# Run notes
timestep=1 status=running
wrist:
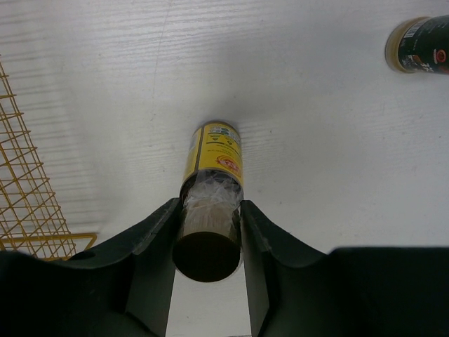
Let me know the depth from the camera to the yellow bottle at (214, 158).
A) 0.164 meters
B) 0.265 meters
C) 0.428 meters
A) 0.164 meters
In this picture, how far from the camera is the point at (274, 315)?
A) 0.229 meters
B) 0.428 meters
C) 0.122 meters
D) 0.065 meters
D) 0.065 meters
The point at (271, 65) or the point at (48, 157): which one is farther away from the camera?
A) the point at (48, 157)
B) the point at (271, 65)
A) the point at (48, 157)
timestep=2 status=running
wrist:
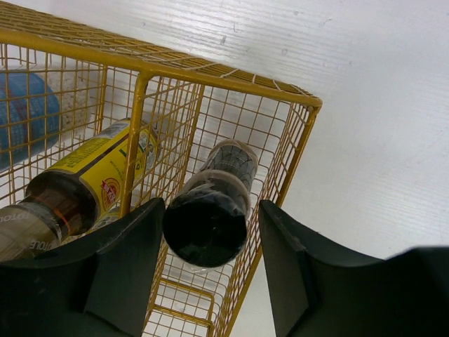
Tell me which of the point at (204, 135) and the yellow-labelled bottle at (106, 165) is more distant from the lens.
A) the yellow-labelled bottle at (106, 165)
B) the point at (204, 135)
B) the point at (204, 135)
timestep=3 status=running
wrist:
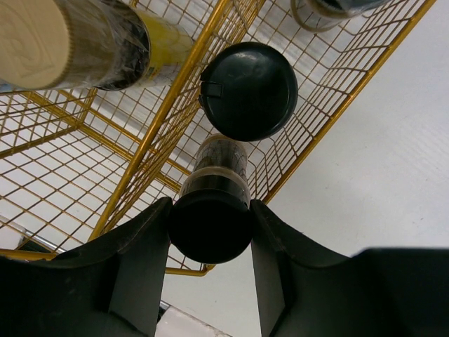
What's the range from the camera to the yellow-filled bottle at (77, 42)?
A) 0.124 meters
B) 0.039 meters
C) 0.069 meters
C) 0.069 meters
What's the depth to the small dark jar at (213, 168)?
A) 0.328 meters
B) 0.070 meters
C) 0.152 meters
C) 0.152 meters
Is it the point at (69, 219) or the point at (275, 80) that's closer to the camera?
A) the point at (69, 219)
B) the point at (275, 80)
B) the point at (275, 80)
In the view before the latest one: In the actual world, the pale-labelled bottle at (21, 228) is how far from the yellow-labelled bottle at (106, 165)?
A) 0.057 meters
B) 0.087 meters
A) 0.057 meters
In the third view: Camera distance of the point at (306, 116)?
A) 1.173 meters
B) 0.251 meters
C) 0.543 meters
B) 0.251 meters
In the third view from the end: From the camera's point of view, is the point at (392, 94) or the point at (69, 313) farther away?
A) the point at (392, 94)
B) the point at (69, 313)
A) the point at (392, 94)
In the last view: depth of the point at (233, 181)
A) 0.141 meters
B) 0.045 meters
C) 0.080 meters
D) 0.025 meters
A) 0.141 meters
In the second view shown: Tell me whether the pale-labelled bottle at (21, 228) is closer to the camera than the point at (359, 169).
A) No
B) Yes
B) Yes
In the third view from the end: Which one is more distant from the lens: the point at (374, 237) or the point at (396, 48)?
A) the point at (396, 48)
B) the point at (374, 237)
B) the point at (374, 237)
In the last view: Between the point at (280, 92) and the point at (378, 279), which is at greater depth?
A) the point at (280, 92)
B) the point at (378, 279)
A) the point at (280, 92)
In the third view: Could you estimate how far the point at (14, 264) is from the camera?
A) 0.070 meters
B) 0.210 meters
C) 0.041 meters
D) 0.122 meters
C) 0.041 meters
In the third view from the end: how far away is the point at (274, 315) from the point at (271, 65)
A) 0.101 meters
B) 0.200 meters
B) 0.200 meters
